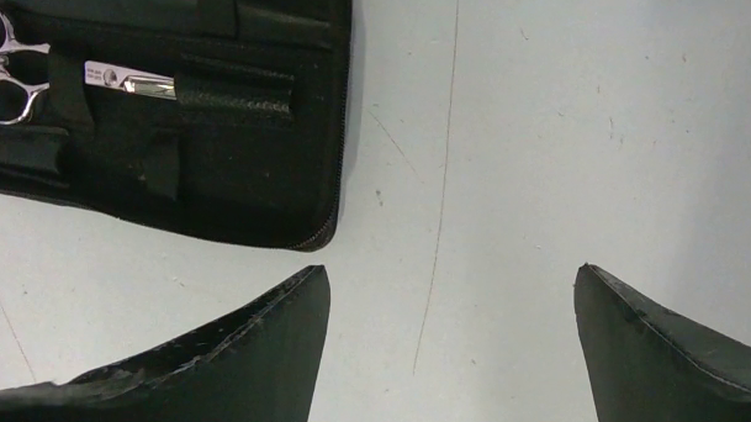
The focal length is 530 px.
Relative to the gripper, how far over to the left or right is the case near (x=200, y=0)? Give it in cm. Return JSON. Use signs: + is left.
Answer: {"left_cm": 10.7}
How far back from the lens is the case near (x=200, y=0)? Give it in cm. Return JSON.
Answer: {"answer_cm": 22.3}
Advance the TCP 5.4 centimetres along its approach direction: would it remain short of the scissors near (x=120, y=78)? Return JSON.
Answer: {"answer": true}
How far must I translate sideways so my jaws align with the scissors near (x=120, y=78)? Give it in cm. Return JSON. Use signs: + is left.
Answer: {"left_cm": 15.2}
